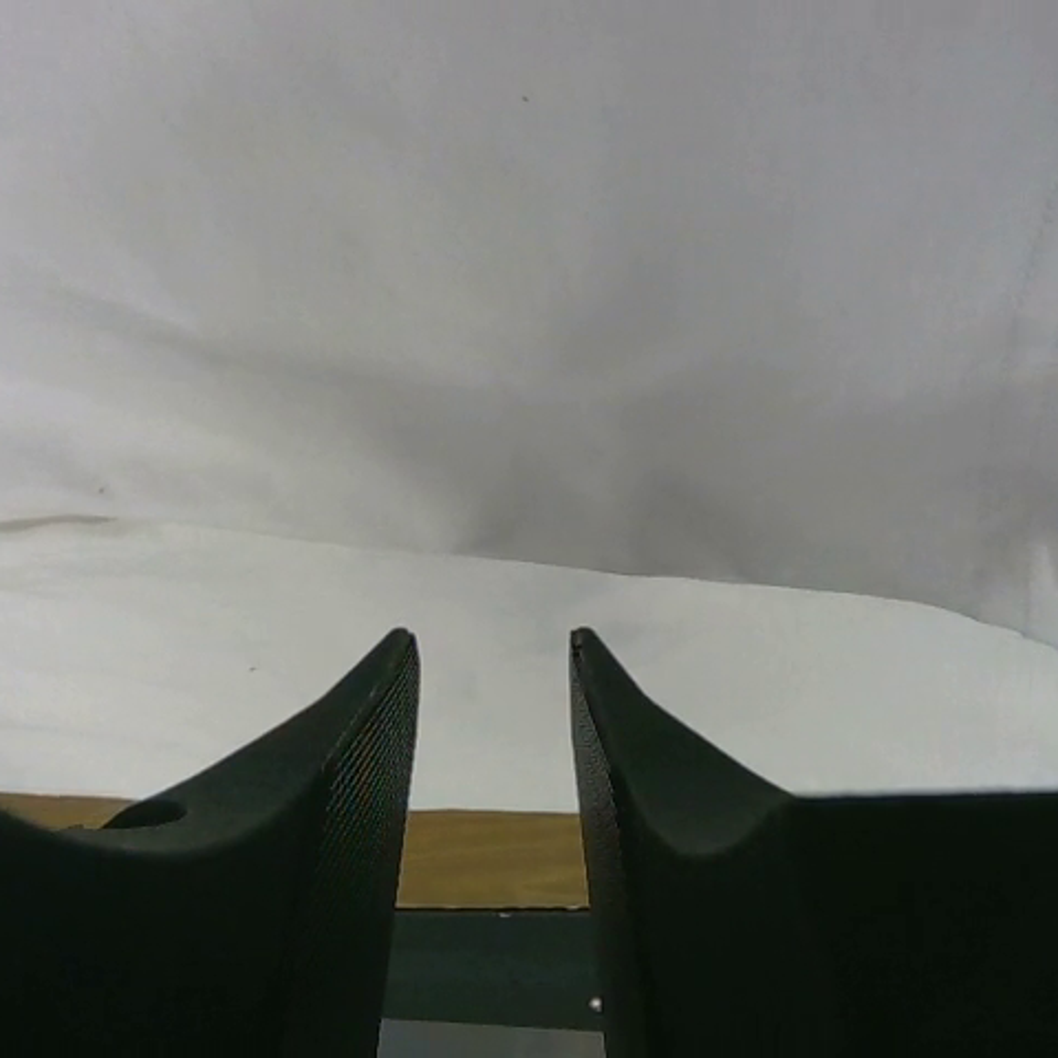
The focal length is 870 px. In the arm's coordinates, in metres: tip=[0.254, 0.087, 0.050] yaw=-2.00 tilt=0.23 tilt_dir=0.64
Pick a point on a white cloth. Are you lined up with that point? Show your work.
White cloth: pixel (69, 655)
Where the gripper would land: (530, 502)
Error right in the picture ≈ -0.138 m
Error up in the picture ≈ -0.082 m
Picture right, in the arm's axes = (cos(yaw), sin(yaw)) = (cos(-2.00), sin(-2.00)) = (-0.416, -0.909)
Picture up, in the arm's axes = (-sin(yaw), cos(yaw)) = (0.909, -0.416)
Move = error right · picture right + error up · picture up = -0.138 · (-0.416, -0.909) + (-0.082) · (0.909, -0.416) = (-0.017, 0.160) m
New position = tip + move = (0.254, 0.087) + (-0.017, 0.160) = (0.237, 0.247) m
Length of the move = √((-0.017)² + 0.160²) = 0.161 m
Lined up (within 0.02 m)? 0.161 ≥ 0.02, so no
